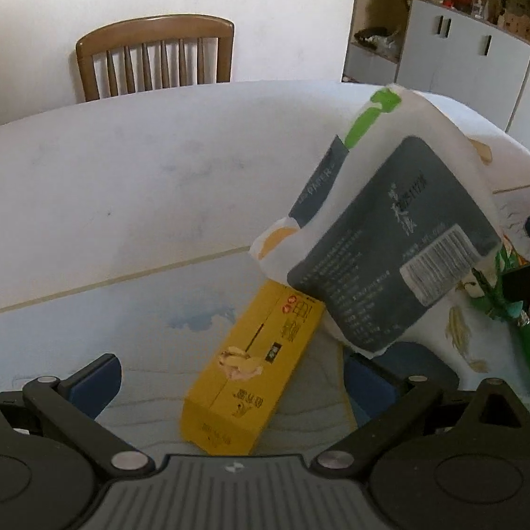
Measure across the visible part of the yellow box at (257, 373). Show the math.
Physical size ≈ 3.0 cm
Edges: (219, 351), (284, 388)
Apparent size = √((284 − 219)² + (388 − 351)²) = 75 px
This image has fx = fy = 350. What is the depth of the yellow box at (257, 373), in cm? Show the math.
Distance = focal length × physical size / apparent size = 350 × 3.0 / 75 = 14.0 cm
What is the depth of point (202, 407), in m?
0.124
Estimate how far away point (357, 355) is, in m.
0.128
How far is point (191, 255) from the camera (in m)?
0.222
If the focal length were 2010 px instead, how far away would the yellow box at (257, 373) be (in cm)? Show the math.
Distance = focal length × physical size / apparent size = 2010 × 3.0 / 75 = 80.4 cm
